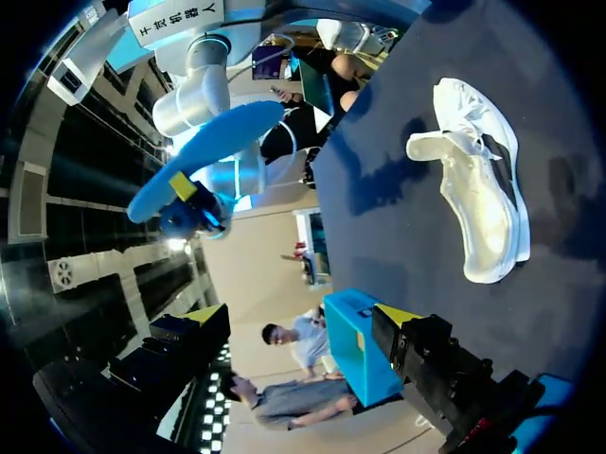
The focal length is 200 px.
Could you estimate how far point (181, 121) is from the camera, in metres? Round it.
0.34 m.
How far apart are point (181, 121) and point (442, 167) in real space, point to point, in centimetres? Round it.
54 cm.
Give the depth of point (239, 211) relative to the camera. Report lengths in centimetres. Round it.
231 cm.
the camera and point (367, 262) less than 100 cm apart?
Yes.
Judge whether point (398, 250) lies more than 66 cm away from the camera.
No.
